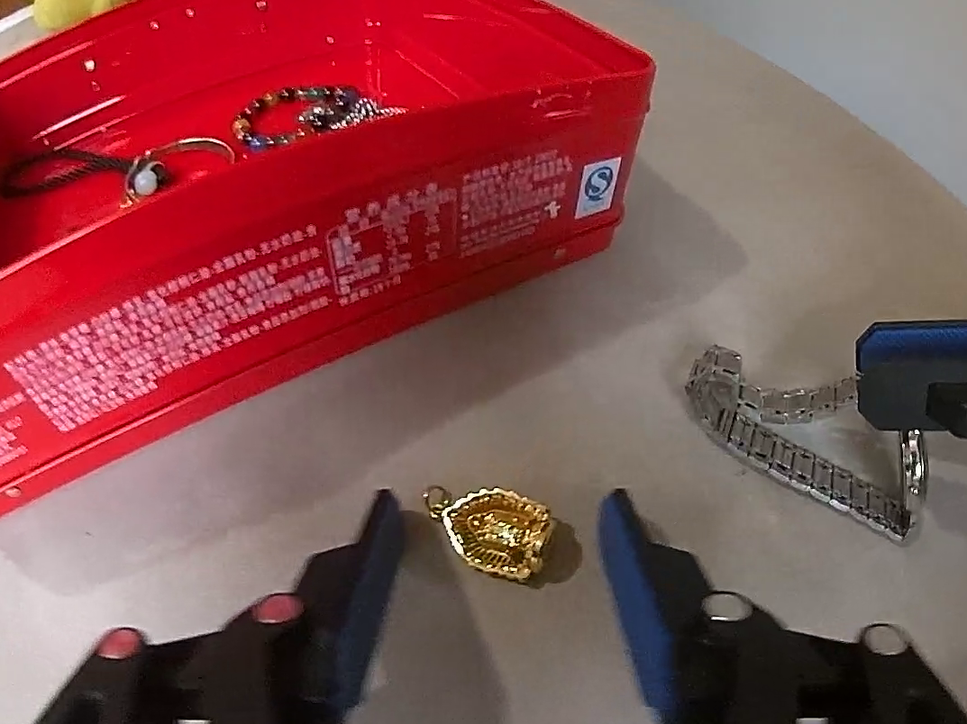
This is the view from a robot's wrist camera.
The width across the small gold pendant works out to 2 cm.
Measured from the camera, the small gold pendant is 12 cm away.
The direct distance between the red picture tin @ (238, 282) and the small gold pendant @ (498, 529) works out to 8 cm.
